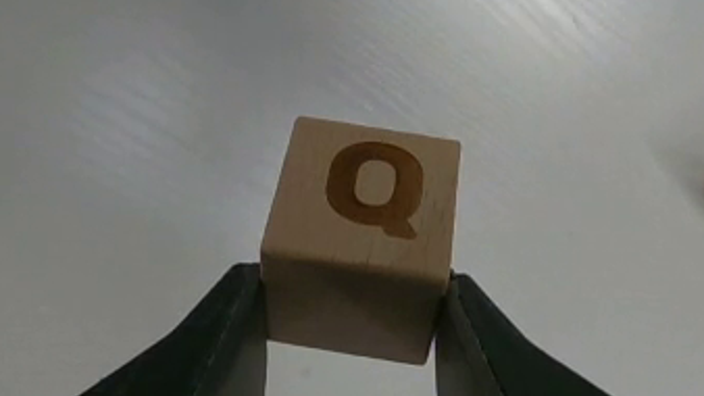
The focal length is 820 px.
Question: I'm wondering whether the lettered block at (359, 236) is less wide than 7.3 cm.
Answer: yep

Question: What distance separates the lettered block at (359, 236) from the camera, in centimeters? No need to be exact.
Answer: ~13 cm

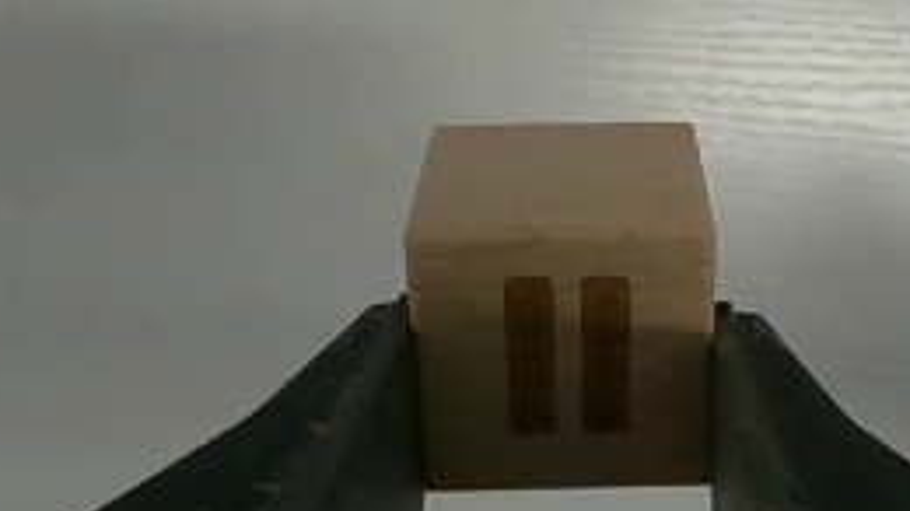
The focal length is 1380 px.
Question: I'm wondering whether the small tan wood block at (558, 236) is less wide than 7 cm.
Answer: yep

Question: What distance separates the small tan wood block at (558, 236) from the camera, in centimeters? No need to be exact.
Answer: ~13 cm

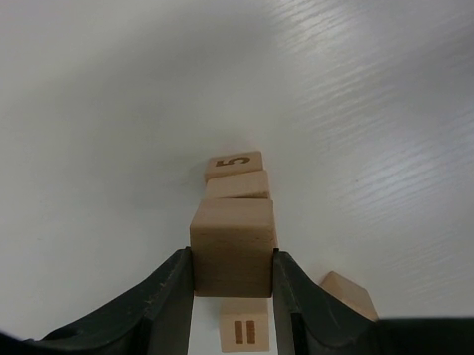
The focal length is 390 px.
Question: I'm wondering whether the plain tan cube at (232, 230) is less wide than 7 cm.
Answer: yep

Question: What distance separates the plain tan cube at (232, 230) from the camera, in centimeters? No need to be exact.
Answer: ~13 cm

